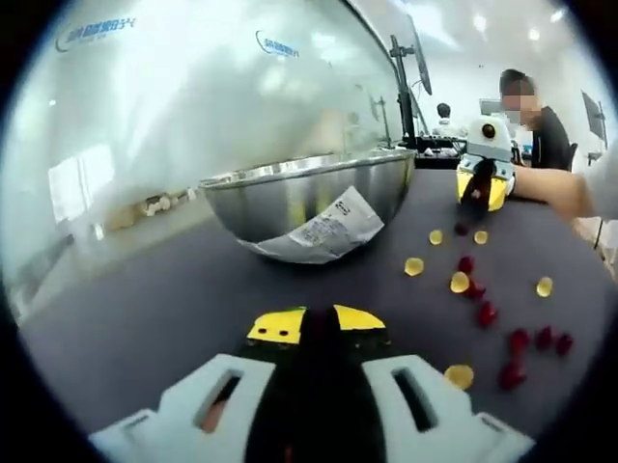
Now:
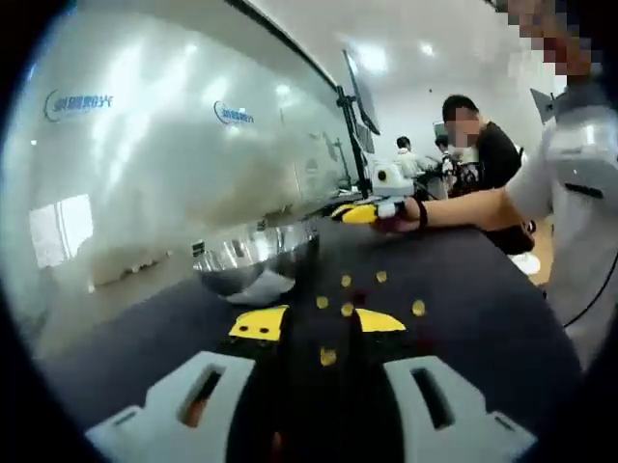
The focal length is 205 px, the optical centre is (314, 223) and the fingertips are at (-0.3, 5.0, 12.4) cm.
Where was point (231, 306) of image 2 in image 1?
[260, 262]
